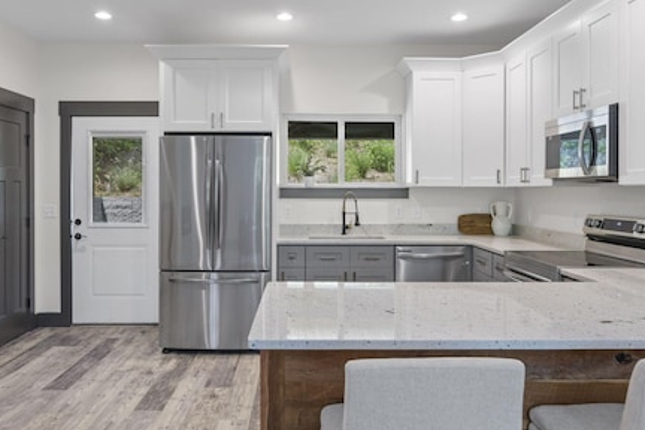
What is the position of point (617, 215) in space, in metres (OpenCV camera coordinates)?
(1.80, 0.00, 3.50)

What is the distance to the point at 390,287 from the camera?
2.26 meters

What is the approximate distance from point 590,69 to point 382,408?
265 centimetres

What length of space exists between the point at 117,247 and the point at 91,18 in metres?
1.98

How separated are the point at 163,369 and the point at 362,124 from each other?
269cm

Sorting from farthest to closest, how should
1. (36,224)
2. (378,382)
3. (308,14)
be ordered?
1. (36,224)
2. (308,14)
3. (378,382)

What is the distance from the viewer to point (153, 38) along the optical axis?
4.82m

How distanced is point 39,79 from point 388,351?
15.1 ft

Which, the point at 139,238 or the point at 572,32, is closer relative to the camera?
the point at 572,32

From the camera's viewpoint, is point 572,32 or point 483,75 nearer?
point 572,32

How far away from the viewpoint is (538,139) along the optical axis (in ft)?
12.6

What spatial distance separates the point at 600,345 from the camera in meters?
1.49

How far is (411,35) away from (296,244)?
2.00m

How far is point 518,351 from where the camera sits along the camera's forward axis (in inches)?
64.6

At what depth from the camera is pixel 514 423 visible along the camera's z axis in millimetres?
1210

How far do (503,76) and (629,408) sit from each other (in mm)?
3667

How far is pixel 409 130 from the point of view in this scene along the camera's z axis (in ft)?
15.7

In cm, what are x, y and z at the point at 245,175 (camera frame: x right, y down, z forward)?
(-59, -30, 428)

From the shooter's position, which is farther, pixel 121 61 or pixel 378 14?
pixel 121 61

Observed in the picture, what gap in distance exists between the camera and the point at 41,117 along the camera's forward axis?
500cm

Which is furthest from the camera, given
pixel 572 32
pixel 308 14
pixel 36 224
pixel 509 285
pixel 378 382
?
pixel 36 224

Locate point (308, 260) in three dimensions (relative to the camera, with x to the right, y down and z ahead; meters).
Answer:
(-0.11, 0.35, 4.41)

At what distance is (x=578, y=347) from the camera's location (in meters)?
1.49
